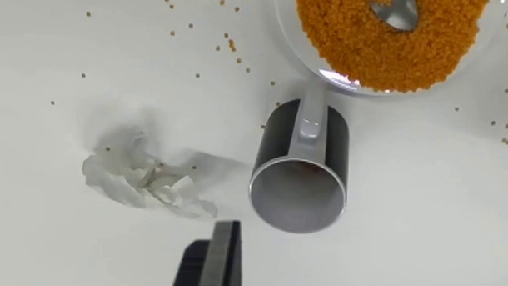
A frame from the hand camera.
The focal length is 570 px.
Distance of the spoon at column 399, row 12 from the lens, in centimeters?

46.8 centimeters or so.

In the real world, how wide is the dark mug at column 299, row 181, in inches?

roughly 3.1 inches

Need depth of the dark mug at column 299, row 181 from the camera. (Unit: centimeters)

The camera is 55.9 centimeters from the dark mug at column 299, row 181.

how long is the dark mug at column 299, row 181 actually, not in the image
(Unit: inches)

4.9 inches, roughly.

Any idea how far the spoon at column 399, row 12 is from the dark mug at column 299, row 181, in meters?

Straight line: 0.185 meters.

